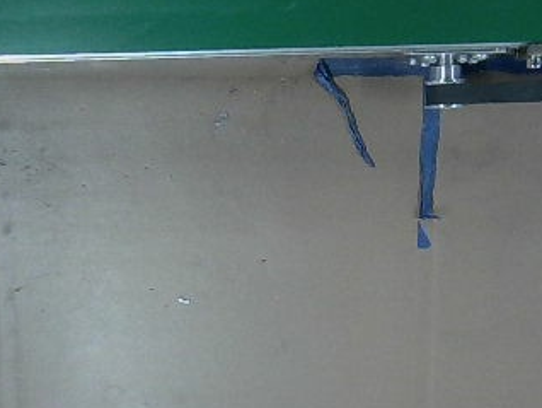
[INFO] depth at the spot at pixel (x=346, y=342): 45.7 cm
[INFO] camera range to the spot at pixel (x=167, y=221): 45.6 cm
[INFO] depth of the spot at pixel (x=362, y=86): 44.2 cm
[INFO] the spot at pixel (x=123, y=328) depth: 46.3 cm
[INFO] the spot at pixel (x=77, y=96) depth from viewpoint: 45.2 cm
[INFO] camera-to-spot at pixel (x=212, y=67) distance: 44.6 cm
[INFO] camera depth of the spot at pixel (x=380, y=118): 44.3 cm
